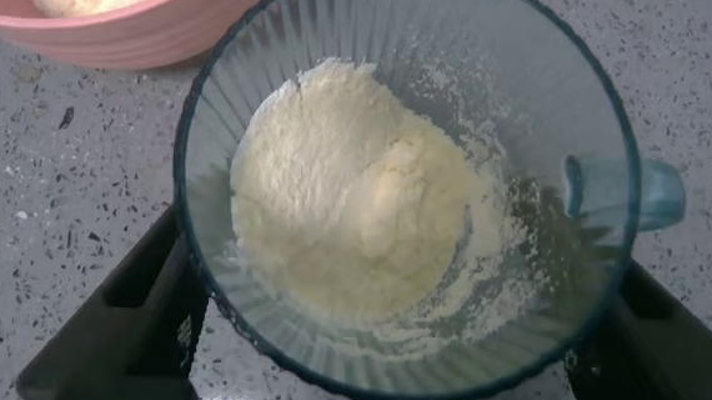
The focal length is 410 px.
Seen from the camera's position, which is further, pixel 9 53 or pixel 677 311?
pixel 9 53

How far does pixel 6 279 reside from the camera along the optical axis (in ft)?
0.536

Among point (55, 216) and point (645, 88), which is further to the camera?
point (645, 88)

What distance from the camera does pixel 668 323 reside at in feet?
0.255

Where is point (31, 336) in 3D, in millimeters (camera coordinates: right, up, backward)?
(-134, -57, -159)

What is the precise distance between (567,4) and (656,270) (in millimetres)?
137

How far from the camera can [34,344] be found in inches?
6.25

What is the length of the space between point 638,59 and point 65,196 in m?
0.280

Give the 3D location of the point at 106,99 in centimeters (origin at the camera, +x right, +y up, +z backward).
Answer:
(-11.6, 4.7, -18.3)

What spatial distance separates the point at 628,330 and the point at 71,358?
99 millimetres

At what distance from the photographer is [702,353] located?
7.3 centimetres

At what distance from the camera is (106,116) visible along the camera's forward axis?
18.2cm

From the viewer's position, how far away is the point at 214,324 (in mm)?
166

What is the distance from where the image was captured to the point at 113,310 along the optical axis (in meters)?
0.073

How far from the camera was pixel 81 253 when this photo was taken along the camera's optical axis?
16.8 cm

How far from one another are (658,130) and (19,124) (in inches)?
11.83

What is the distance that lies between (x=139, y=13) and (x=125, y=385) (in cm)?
10.2

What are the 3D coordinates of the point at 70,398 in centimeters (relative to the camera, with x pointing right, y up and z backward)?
(-4.4, -3.0, -5.9)

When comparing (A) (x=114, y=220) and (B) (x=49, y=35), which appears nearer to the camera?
(B) (x=49, y=35)

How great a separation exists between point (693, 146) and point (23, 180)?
311 mm

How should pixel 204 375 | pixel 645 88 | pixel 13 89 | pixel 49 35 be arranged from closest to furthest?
pixel 49 35 → pixel 204 375 → pixel 13 89 → pixel 645 88

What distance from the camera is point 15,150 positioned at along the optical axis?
6.90 inches

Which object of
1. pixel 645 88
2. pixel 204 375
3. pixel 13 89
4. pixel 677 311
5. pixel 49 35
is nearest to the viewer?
pixel 677 311
